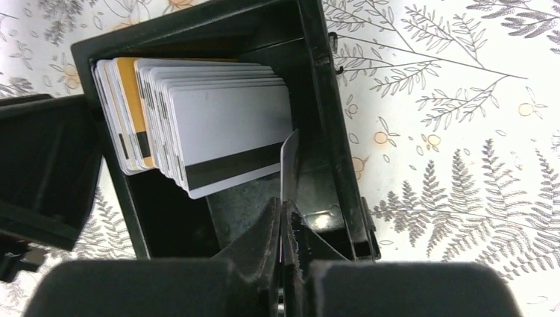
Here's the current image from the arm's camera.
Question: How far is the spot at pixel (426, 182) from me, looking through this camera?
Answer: 8.4 inches

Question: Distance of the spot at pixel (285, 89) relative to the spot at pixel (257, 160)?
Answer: 2.1 inches

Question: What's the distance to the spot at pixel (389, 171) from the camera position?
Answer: 8.5 inches

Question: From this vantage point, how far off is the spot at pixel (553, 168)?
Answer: 7.9 inches

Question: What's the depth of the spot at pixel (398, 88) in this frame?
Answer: 8.1 inches

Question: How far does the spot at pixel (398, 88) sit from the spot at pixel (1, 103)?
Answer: 9.1 inches

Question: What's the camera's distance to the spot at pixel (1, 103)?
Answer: 6.9 inches

